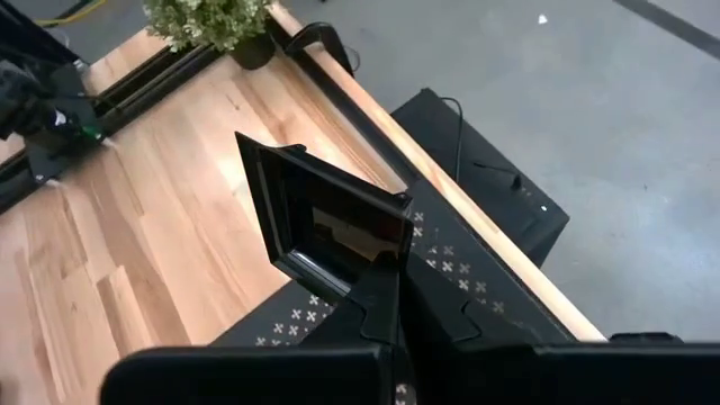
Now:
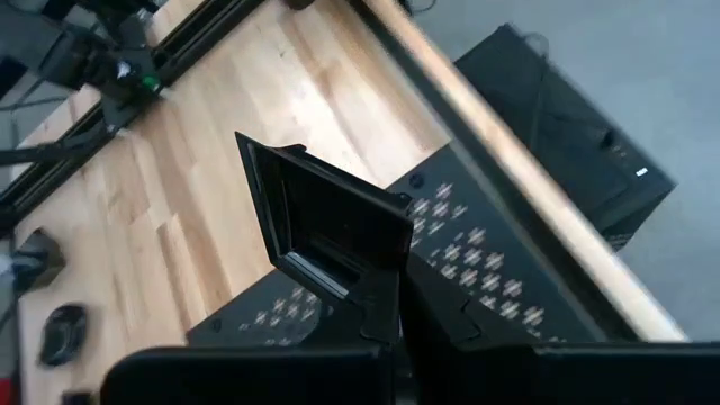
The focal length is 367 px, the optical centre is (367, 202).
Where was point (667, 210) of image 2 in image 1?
[566, 242]
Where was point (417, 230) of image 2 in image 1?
hidden
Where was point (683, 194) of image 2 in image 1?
[575, 226]
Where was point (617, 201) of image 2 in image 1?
[529, 234]
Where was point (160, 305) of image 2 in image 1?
[101, 366]
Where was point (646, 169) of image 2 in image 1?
[548, 206]
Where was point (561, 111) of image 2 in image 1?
[479, 160]
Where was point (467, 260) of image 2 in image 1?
[442, 271]
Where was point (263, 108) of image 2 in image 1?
[219, 157]
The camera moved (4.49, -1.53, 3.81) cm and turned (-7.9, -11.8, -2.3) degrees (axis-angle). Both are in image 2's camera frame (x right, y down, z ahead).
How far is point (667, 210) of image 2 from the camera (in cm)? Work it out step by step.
In image 1: (566, 242)
Lens distortion: small
Without the rotation = (566, 242) rotated by (7.9, 11.8, 2.3) degrees = (675, 204)
Disparity in x = 675 - 667 = 8 px, too small to triangulate
Depth by eye: about 97.0 cm
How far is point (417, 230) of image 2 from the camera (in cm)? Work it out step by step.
In image 1: hidden, so can't triangulate
Depth by eye: about 21.2 cm
